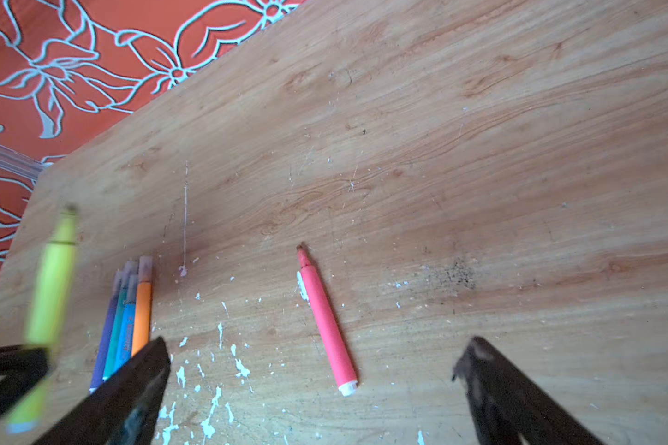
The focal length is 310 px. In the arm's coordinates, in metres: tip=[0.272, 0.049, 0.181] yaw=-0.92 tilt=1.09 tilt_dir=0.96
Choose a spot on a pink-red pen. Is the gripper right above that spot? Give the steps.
Pink-red pen: at (336, 352)
Spot straight below the gripper: (432, 365)
Error right in the image ≈ -0.068 m
Error up in the image ≈ 0.009 m
Image right, in the arm's axes = (cos(yaw), sin(yaw)) = (cos(-0.92), sin(-0.92)) = (0.606, -0.796)
Image up, in the arm's axes = (-sin(yaw), cos(yaw)) = (0.796, 0.606)
Move = error right × image right + error up × image up = -0.068 × (0.606, -0.796) + 0.009 × (0.796, 0.606) = (-0.034, 0.060) m
New position = tip + move = (0.272, 0.049) + (-0.034, 0.060) = (0.238, 0.109) m
Length of the move = √((-0.034)² + 0.060²) = 0.069 m
Lined up (within 0.02 m)? 0.069 ≥ 0.02, so no
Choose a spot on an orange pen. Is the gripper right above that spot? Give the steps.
Orange pen: at (146, 261)
Spot straight below the gripper: (432, 365)
Error right in the image ≈ -0.343 m
Error up in the image ≈ 0.118 m
Image right, in the arm's axes = (cos(yaw), sin(yaw)) = (cos(-0.92), sin(-0.92)) = (0.606, -0.796)
Image up, in the arm's axes = (-sin(yaw), cos(yaw)) = (0.796, 0.606)
Move = error right × image right + error up × image up = -0.343 × (0.606, -0.796) + 0.118 × (0.796, 0.606) = (-0.114, 0.345) m
New position = tip + move = (0.272, 0.049) + (-0.114, 0.345) = (0.158, 0.394) m
Length of the move = √((-0.114)² + 0.345²) = 0.363 m
Lined up (within 0.02 m)? 0.363 ≥ 0.02, so no
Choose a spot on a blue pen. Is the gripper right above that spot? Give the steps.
Blue pen: at (118, 275)
Spot straight below the gripper: (432, 365)
Error right in the image ≈ -0.407 m
Error up in the image ≈ 0.111 m
Image right, in the arm's axes = (cos(yaw), sin(yaw)) = (cos(-0.92), sin(-0.92)) = (0.606, -0.796)
Image up, in the arm's axes = (-sin(yaw), cos(yaw)) = (0.796, 0.606)
Move = error right × image right + error up × image up = -0.407 × (0.606, -0.796) + 0.111 × (0.796, 0.606) = (-0.158, 0.391) m
New position = tip + move = (0.272, 0.049) + (-0.158, 0.391) = (0.114, 0.440) m
Length of the move = √((-0.158)² + 0.391²) = 0.422 m
Lined up (within 0.02 m)? 0.422 ≥ 0.02, so no
